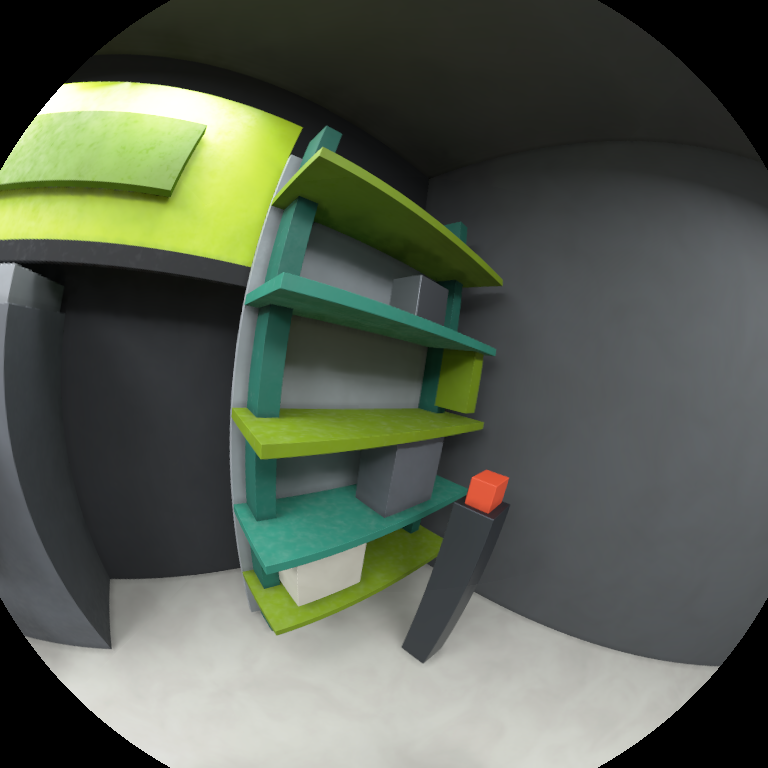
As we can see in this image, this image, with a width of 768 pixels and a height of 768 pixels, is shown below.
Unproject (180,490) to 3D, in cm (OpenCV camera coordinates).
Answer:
(-131.9, 69.0, 126.3)

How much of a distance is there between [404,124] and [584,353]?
2373 millimetres

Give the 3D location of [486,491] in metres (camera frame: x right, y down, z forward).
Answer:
(0.414, 0.434, 0.954)

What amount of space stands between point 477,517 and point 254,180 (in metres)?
1.918

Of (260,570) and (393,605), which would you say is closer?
(260,570)

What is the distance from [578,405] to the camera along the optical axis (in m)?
1.361

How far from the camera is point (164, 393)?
1.166 metres

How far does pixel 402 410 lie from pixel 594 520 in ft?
5.018

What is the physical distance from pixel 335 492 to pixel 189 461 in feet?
3.161

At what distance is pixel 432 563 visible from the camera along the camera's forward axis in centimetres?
204.9

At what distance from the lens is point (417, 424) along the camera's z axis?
4.407 feet

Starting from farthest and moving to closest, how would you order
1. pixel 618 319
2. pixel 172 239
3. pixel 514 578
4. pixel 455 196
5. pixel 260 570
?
pixel 455 196 → pixel 514 578 → pixel 618 319 → pixel 260 570 → pixel 172 239

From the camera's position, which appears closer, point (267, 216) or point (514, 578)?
point (267, 216)

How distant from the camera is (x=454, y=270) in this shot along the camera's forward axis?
1554mm

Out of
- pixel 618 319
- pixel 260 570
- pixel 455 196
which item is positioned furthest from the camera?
pixel 455 196

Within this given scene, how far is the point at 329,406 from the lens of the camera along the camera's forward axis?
4.572ft

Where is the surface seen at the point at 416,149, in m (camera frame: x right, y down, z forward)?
(0.318, -2.294, 1.861)

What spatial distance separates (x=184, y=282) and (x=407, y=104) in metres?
2.157

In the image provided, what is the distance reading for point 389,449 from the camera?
125.9cm

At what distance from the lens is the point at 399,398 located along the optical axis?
69.24 inches

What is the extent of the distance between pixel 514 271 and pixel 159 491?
290.9 centimetres

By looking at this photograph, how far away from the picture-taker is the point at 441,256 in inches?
54.34

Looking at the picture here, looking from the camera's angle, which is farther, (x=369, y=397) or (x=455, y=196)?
(x=455, y=196)
